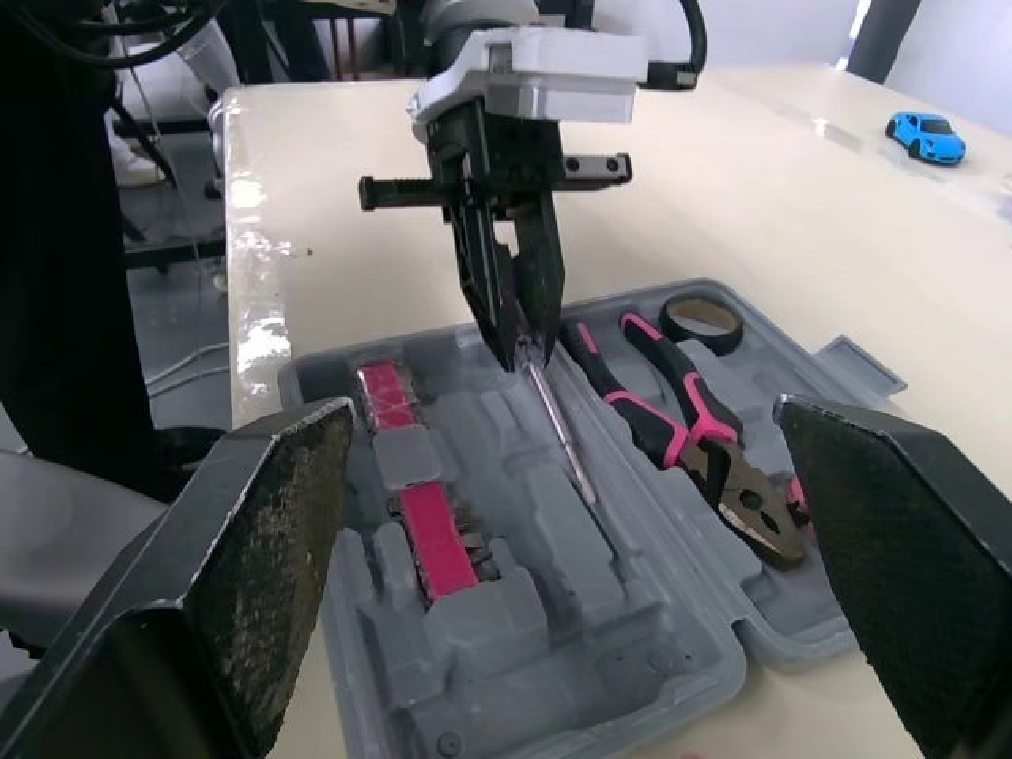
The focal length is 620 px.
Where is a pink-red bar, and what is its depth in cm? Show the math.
Position in the image: (445, 560)
Opposite edges: (415, 546), (456, 531)
Size in the image = √((456 − 415)² + (546 − 531)²) = 44 px
Actual size ≈ 1.5 cm
Distance from the camera = focal length × actual size / size in the image = 620 × 1.5 / 44 = 21.1 cm
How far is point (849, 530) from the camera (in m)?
0.082
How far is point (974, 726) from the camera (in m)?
0.061
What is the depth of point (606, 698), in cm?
18.7
